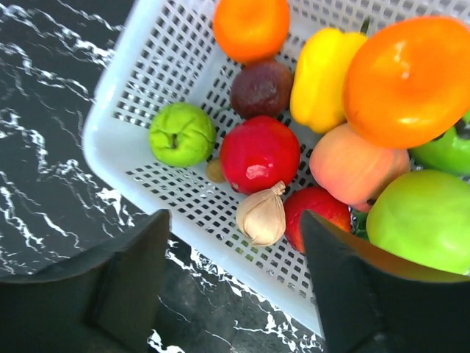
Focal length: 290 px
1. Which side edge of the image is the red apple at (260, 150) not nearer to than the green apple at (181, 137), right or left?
left
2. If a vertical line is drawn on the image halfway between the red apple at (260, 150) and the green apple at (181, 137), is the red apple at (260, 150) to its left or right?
right
